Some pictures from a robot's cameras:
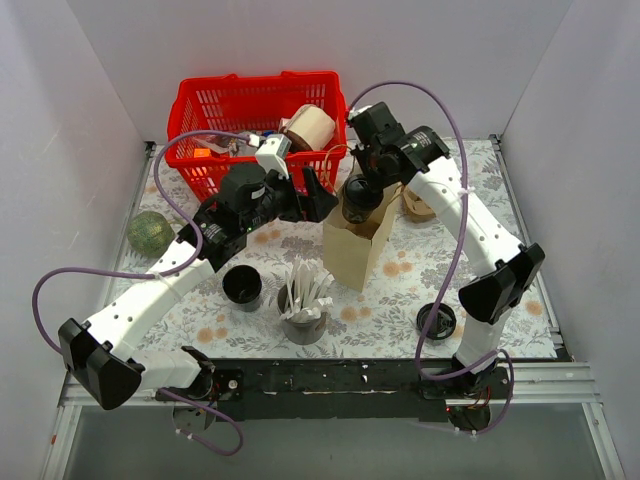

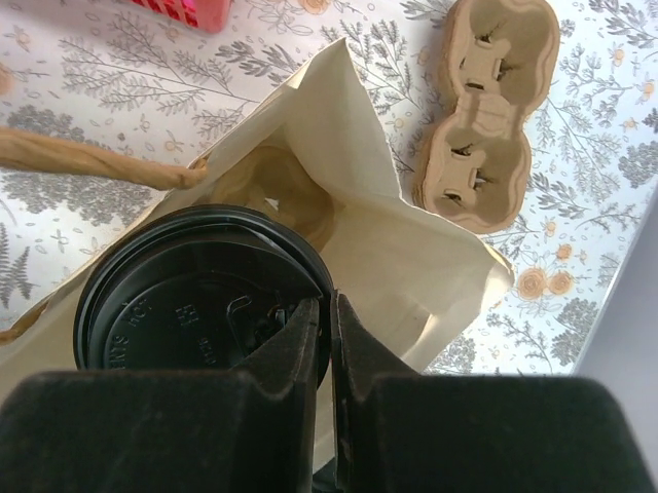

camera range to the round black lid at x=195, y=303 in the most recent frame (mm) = 131
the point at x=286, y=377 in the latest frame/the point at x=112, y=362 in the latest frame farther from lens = point at x=112, y=362 in the latest frame
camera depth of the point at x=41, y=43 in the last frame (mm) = 331
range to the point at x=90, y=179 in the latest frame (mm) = 357
